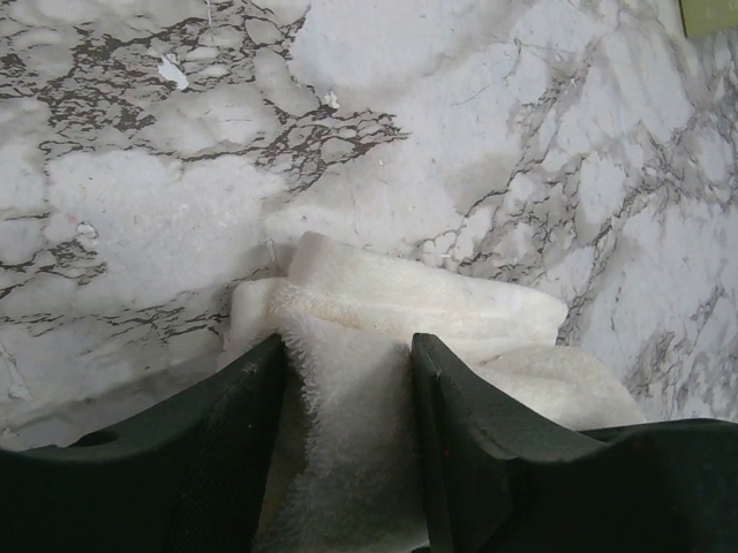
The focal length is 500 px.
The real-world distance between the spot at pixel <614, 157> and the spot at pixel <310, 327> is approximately 27 centimetres.
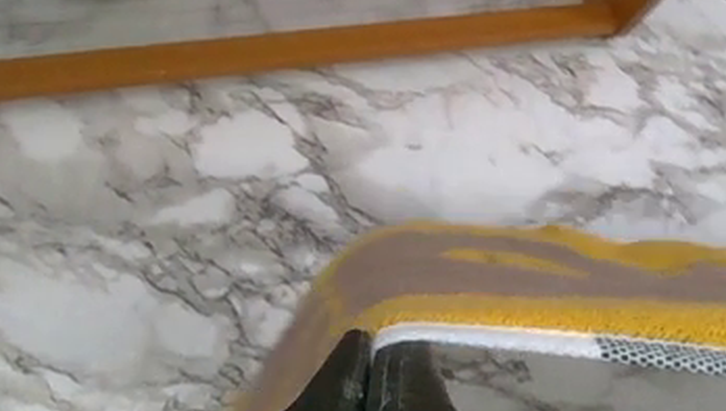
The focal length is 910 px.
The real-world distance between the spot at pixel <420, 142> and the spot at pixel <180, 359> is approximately 18 centimetres.
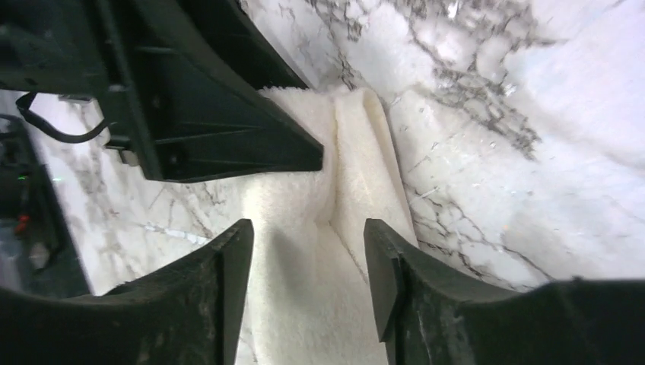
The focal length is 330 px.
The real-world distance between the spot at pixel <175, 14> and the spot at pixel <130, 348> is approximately 12 centimetres.
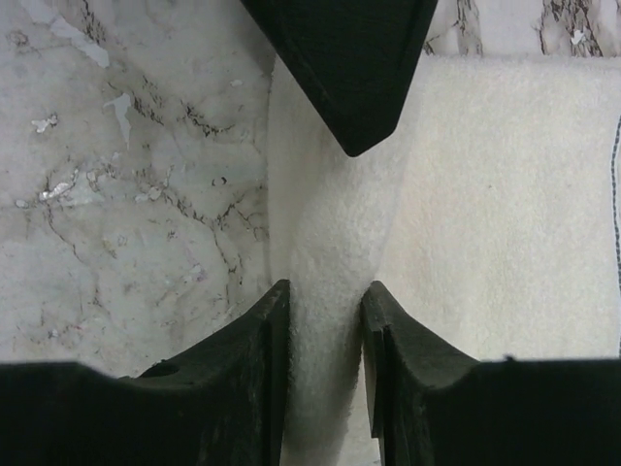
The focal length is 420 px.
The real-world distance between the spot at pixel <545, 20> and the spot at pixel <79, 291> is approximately 25 centimetres.
